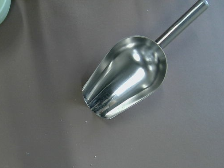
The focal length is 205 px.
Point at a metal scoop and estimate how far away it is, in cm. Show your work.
Location: (126, 77)
Endpoints: (130, 36), (166, 72)
Size in the image = √((166 - 130)² + (72 - 36)²) = 51 px
True size ≈ 8.0 cm
Depth = focal length × true size / size in the image = 205 × 8.0 / 51 = 32.2 cm
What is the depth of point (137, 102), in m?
0.34
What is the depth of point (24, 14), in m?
0.37
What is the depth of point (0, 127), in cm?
36.6
